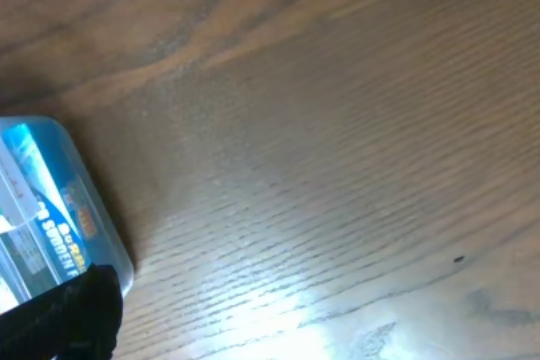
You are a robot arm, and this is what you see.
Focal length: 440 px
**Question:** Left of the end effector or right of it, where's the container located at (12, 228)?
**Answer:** left

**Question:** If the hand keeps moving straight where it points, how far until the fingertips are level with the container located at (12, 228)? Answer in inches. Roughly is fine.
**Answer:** 3

